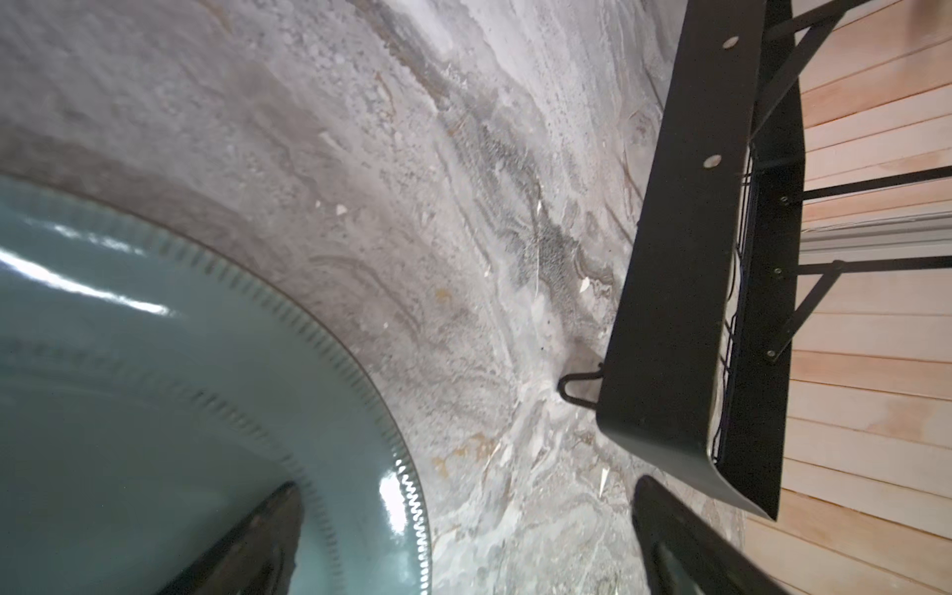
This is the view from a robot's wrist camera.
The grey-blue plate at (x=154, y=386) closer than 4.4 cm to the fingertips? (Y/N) N.
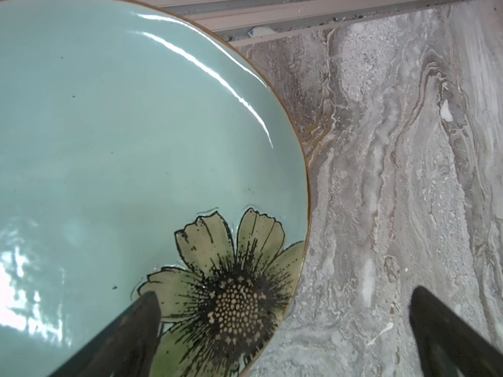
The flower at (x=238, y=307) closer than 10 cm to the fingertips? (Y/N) Y.
